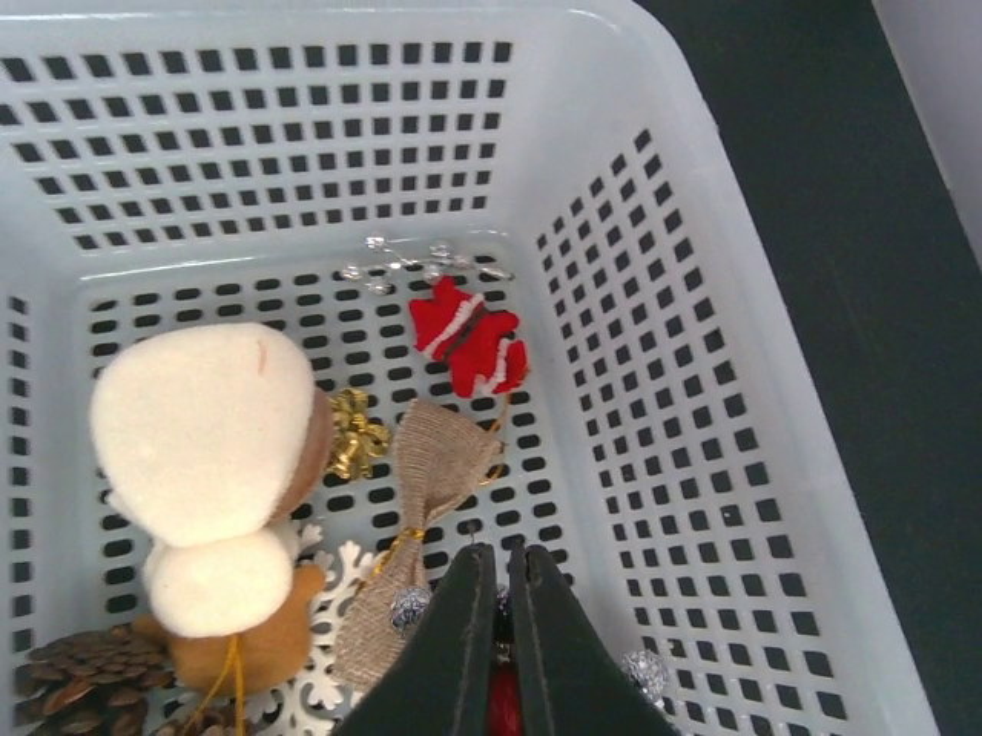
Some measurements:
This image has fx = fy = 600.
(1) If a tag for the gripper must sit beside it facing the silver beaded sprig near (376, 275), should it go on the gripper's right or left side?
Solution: left
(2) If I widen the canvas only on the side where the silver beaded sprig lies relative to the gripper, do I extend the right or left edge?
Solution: left
